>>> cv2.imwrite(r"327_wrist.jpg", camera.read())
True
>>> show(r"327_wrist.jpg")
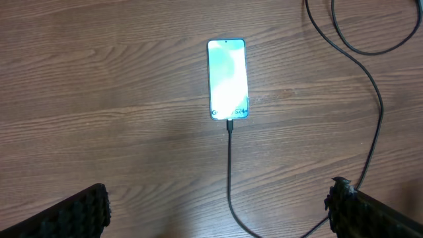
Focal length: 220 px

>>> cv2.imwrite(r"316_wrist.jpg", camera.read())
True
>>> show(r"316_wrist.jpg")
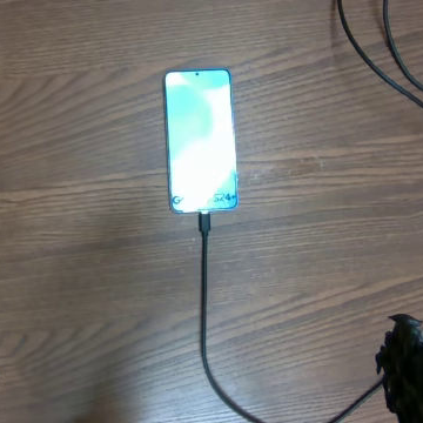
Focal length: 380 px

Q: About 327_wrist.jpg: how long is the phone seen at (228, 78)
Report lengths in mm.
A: 158 mm
